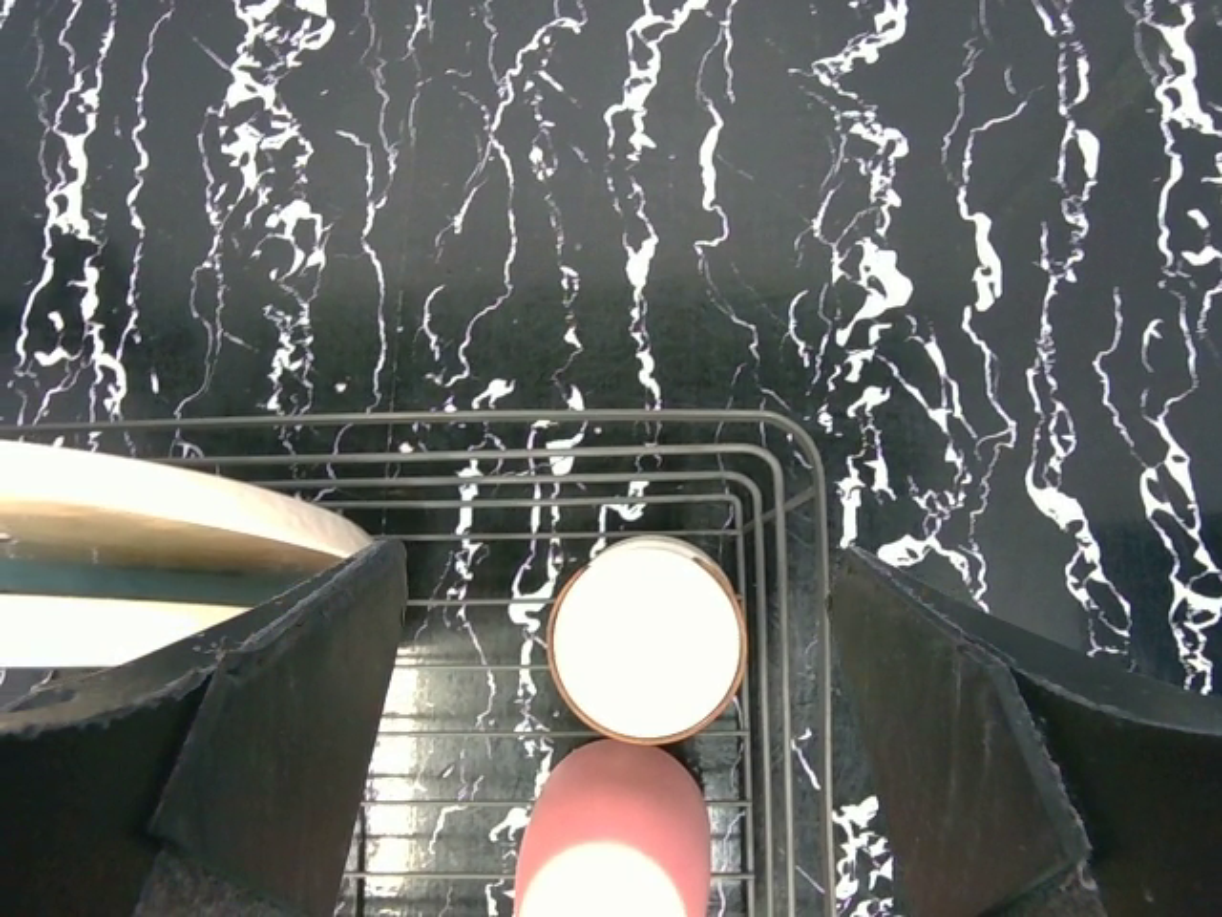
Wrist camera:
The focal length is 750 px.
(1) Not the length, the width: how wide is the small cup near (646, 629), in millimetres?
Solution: 69mm
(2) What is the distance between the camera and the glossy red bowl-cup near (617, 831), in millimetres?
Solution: 237mm
